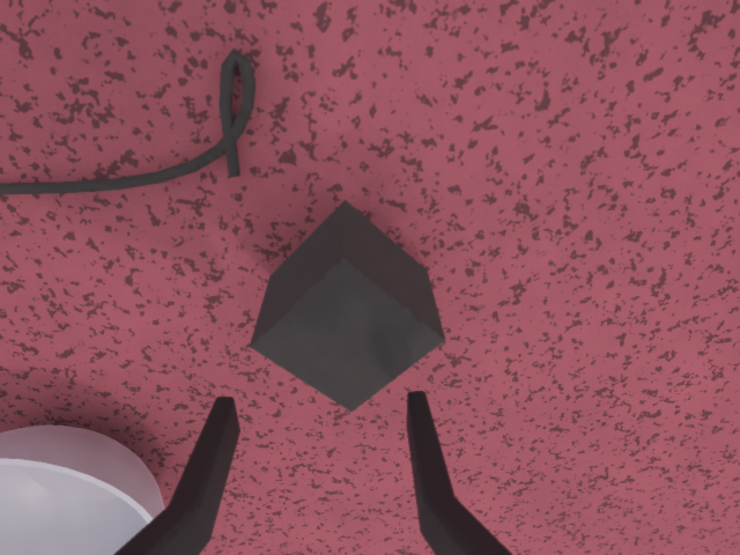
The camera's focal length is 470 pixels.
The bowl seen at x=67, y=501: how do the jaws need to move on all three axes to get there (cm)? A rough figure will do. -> That's 12 centimeters to the left, 10 centimeters down and 5 centimeters forward.
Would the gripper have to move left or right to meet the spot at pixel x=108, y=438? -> Left, judging by the image.
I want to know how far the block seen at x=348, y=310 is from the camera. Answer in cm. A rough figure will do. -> The depth is 12 centimeters.
